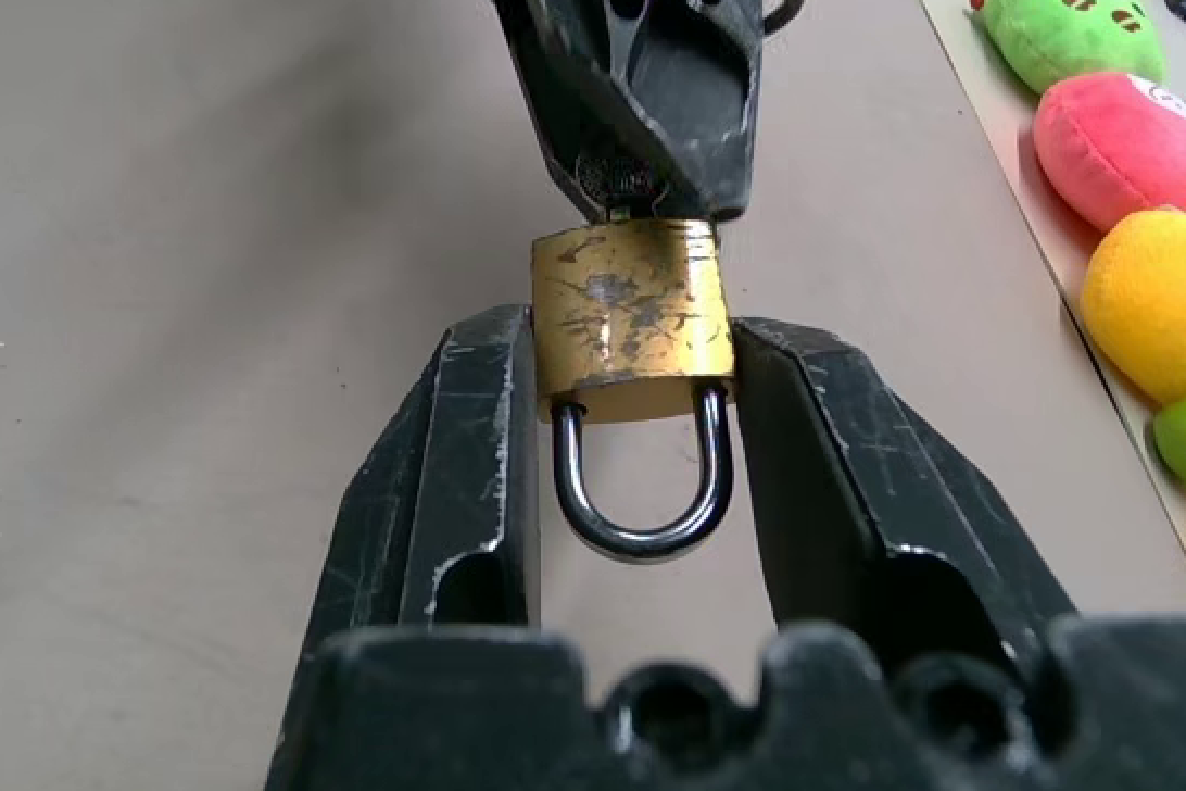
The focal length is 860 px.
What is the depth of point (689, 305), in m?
0.097
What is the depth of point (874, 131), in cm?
31.9
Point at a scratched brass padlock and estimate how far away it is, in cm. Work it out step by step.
Location: (631, 320)
Edges: (625, 222), (648, 561)
Size in the image = sqrt((648 - 625)^2 + (561 - 222)^2) = 340 px
Physical size: about 3.8 cm
Distance = focal length * physical size / size in the image = 860 * 3.8 / 340 = 9.6 cm
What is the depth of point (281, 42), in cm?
20.5
